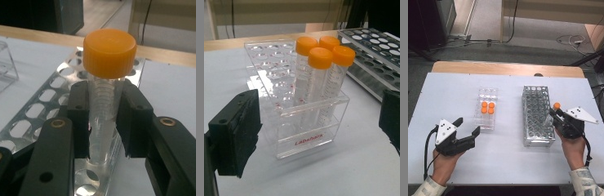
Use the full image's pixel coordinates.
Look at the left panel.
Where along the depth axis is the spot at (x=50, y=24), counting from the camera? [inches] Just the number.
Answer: 57.3
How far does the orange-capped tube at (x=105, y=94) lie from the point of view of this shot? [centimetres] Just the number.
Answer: 7.9
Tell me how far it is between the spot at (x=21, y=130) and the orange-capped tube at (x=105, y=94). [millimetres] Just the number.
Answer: 105
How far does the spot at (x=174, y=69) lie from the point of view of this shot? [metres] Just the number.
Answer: 0.356
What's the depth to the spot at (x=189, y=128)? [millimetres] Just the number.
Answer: 251
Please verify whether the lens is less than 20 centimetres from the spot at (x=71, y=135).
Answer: yep
